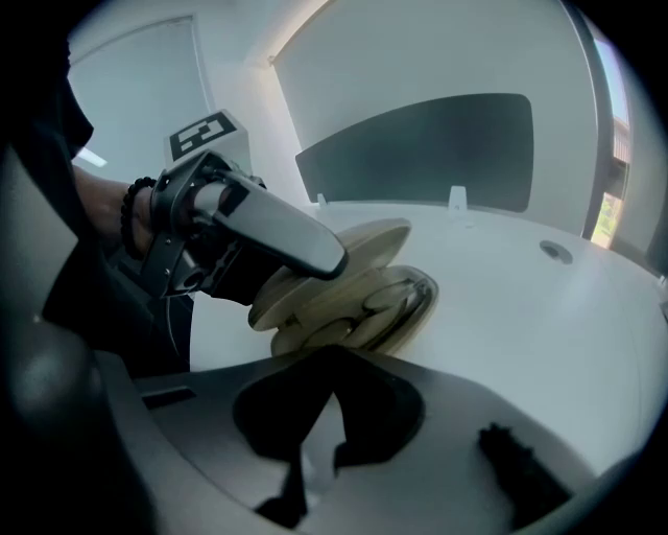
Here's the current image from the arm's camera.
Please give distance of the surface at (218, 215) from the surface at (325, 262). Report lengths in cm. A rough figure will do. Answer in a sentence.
Between the surface at (218, 215) and the surface at (325, 262), the distance is 6 cm.
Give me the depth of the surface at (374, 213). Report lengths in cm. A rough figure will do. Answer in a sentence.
The camera sees the surface at (374, 213) at a depth of 42 cm.
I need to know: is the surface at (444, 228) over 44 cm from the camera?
no
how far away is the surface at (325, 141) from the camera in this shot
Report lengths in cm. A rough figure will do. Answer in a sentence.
The camera is separated from the surface at (325, 141) by 47 cm.
